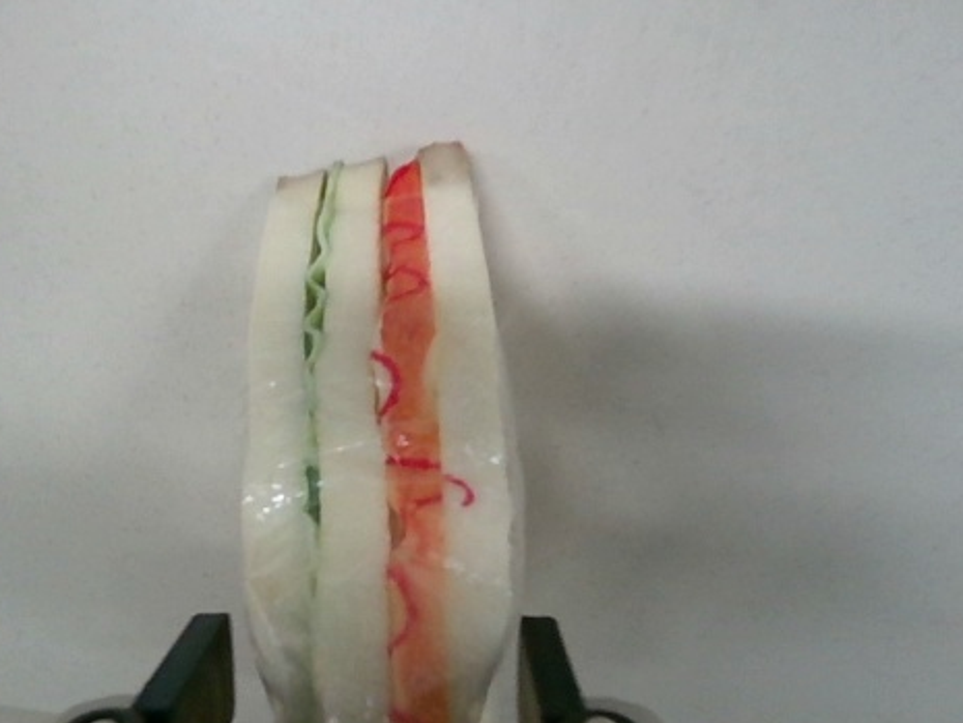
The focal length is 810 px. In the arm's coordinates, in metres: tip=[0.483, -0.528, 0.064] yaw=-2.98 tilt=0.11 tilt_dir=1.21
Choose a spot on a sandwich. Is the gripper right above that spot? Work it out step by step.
Sandwich: pixel (380, 504)
Going straight down, the gripper lands at: (378, 649)
Offset right in the picture ≈ 0.003 m
Offset up in the picture ≈ 0.040 m
Picture right, in the arm's axes = (cos(yaw), sin(yaw)) = (cos(-2.98), sin(-2.98)) = (-0.987, -0.161)
Picture up, in the arm's axes = (-sin(yaw), cos(yaw)) = (0.161, -0.987)
Move = offset right × picture right + offset up × picture up = 0.003 × (-0.987, -0.161) + 0.040 × (0.161, -0.987) = (0.003, -0.040) m
Target = tip + move = (0.483, -0.528) + (0.003, -0.040) = (0.486, -0.568) m
Length of the move = √(0.003² + (-0.040)²) = 0.040 m
Lined up (within 0.02 m)? 0.040 ≥ 0.02, so no
